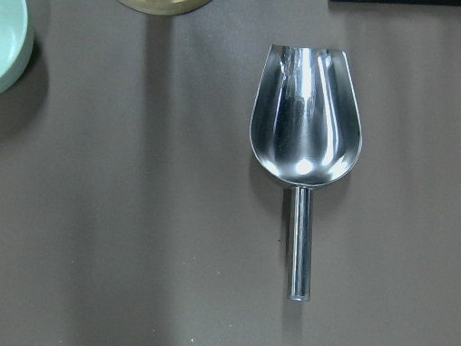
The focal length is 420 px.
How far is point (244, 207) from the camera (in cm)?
39.3
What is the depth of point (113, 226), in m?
0.39
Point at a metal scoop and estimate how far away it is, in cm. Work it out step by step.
Position in the image: (305, 132)
Edge pixels: (305, 48), (305, 300)
Span in pixels = 300 − 48 = 252 px
Physical span ≈ 22.9 cm
Distance = focal length × physical span / span in pixels = 420 × 22.9 / 252 = 38.2 cm
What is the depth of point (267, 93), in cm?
37.2
